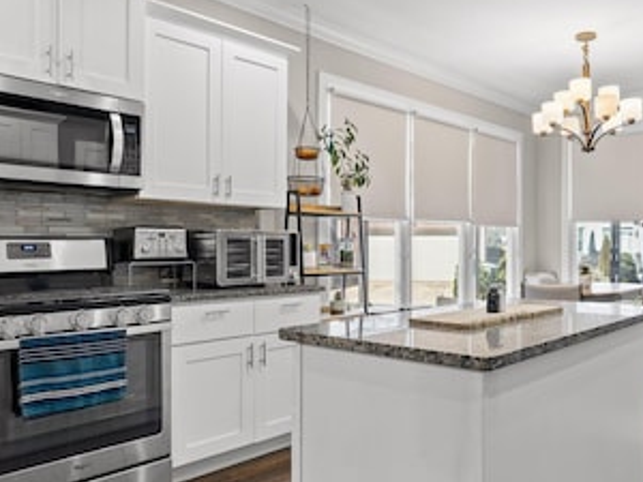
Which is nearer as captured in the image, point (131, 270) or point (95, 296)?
point (95, 296)

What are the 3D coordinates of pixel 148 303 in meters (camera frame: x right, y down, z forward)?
(-0.75, 0.28, 3.15)

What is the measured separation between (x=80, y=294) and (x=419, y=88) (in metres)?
3.46

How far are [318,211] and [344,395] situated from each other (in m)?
2.52

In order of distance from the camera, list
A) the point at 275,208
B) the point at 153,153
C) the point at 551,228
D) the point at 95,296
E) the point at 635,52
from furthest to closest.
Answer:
the point at 551,228 → the point at 635,52 → the point at 275,208 → the point at 153,153 → the point at 95,296

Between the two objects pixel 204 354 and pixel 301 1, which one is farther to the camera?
pixel 301 1

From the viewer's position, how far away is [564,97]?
4.36 metres

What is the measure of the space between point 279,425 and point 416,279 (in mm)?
2242

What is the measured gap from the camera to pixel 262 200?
4.06 metres

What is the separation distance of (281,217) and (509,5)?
2.05m

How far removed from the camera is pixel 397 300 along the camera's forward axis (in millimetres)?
5360

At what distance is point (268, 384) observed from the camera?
12.0 feet

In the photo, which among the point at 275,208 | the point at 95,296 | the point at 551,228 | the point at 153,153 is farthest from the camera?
the point at 551,228

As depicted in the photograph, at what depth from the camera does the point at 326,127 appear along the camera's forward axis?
15.5 feet

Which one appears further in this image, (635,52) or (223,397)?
(635,52)

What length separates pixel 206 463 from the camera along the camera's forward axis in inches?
137

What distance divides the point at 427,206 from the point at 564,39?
1733 millimetres

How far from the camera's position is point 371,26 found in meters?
4.80

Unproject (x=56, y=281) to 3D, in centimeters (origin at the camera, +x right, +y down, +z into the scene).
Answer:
(-125, 20, 346)

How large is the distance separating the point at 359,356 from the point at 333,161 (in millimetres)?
2944

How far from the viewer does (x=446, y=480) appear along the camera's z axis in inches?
61.6

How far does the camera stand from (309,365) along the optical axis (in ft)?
6.33

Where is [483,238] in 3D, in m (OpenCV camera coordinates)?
(1.60, -0.02, 6.37)
